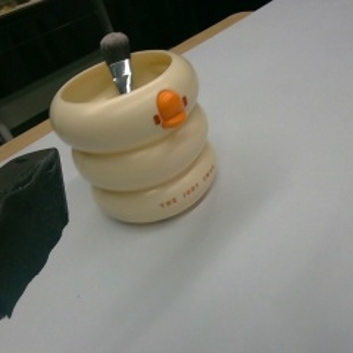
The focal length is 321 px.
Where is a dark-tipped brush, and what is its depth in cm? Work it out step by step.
Location: (117, 59)
Opposite edges: (114, 32), (118, 88)
Size in the image = √((118 − 114)² + (88 − 32)²) = 56 px
Physical size ≈ 4.2 cm
Depth = focal length × physical size ÷ size in the image = 321 × 4.2 ÷ 56 = 24.1 cm
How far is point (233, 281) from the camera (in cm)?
18.6
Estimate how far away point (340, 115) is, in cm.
29.0
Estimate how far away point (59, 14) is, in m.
1.668
